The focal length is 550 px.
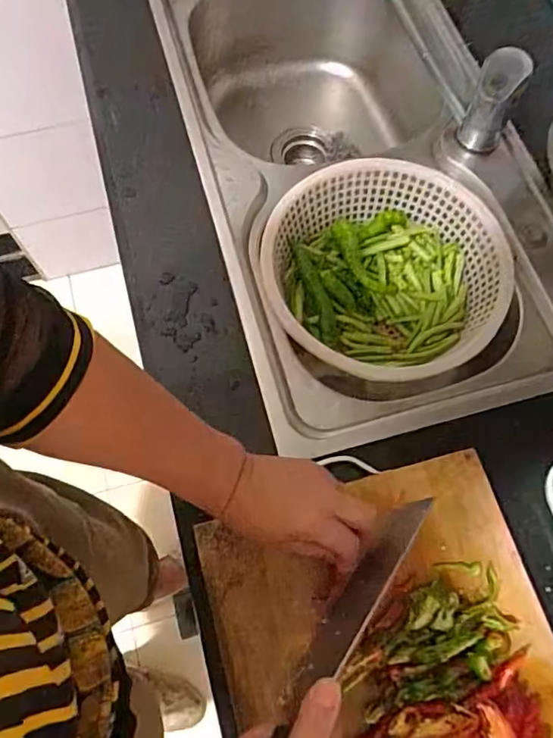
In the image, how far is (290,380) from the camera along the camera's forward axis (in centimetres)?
54.8

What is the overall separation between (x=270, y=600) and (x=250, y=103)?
2.635 feet

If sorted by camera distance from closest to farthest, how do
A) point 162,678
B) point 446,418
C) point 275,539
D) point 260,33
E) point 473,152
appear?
1. point 275,539
2. point 446,418
3. point 473,152
4. point 260,33
5. point 162,678

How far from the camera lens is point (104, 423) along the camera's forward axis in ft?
1.155

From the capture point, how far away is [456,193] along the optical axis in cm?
62.9

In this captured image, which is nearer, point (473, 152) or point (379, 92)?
point (473, 152)

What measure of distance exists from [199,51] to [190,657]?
110.5 centimetres

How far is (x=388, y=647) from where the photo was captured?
43.2cm

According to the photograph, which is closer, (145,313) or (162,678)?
(145,313)

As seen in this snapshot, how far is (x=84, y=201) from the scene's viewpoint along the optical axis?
118.6cm

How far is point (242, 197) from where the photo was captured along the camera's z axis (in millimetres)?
612

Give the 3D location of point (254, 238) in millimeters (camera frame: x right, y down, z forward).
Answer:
(-24, -141, 590)

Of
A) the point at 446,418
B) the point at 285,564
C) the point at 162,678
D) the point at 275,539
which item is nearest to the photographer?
the point at 275,539

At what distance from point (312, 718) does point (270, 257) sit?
421mm

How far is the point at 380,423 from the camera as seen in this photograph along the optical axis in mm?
524

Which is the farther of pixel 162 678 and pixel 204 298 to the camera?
pixel 162 678

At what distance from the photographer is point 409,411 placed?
0.527m

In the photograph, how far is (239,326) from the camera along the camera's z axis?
1.836 feet

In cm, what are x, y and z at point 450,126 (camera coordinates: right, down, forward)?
(21.4, -29.9, 67.0)

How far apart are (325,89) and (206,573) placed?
793mm

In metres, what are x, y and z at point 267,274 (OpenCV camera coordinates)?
(-0.010, -0.101, 0.582)

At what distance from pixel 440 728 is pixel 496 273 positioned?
0.447 m

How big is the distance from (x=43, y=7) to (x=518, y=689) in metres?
1.062
